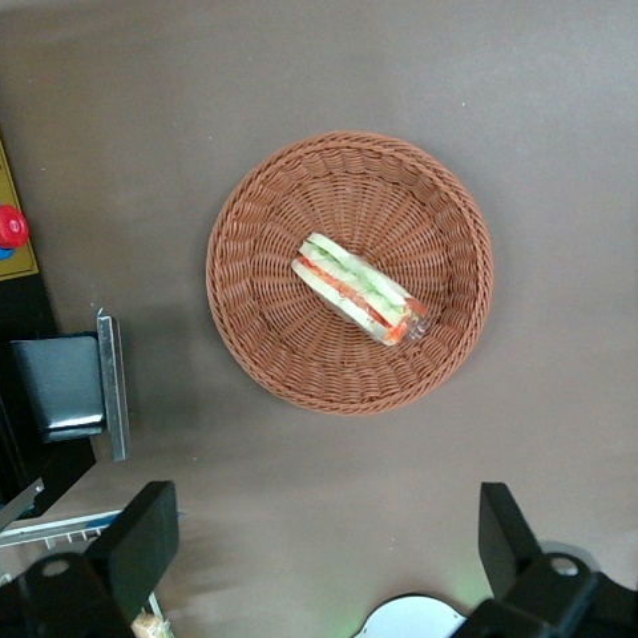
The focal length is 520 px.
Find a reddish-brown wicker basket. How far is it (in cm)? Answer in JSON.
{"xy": [364, 189], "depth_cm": 54.5}
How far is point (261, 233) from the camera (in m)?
0.55
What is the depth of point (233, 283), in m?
0.55
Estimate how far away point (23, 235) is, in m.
0.52
